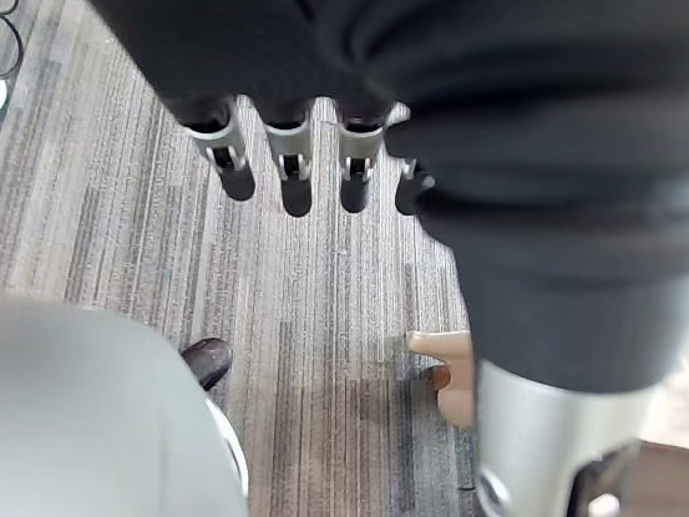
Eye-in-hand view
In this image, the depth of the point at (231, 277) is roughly 58.5 cm.
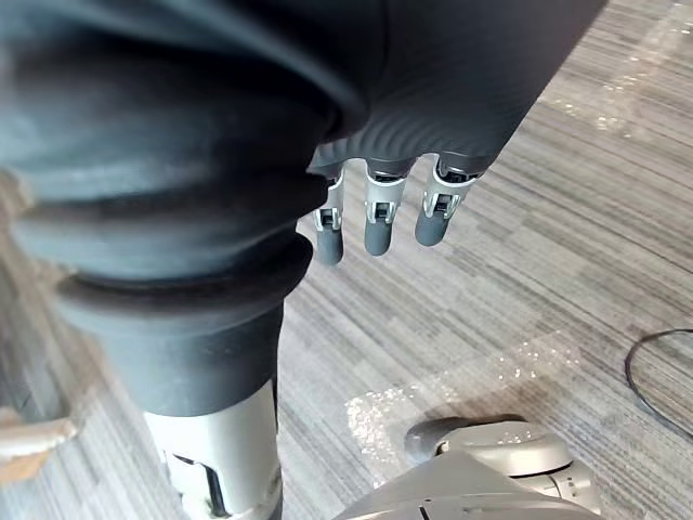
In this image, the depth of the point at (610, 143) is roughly 52.8 cm.
